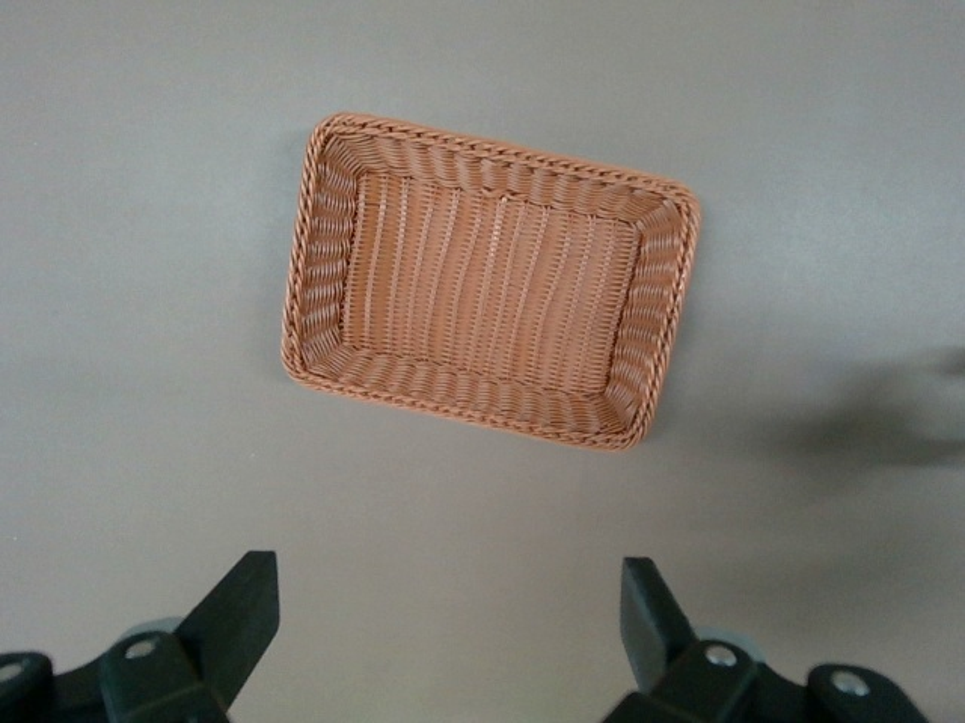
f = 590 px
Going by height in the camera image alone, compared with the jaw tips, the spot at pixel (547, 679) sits lower.
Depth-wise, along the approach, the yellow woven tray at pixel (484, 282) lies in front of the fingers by 41.8 centimetres.
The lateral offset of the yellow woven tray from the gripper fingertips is 0.7 centimetres to the right.
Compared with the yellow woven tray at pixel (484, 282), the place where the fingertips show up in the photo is lower.
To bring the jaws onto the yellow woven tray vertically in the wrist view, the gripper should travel 11.0 centimetres up.
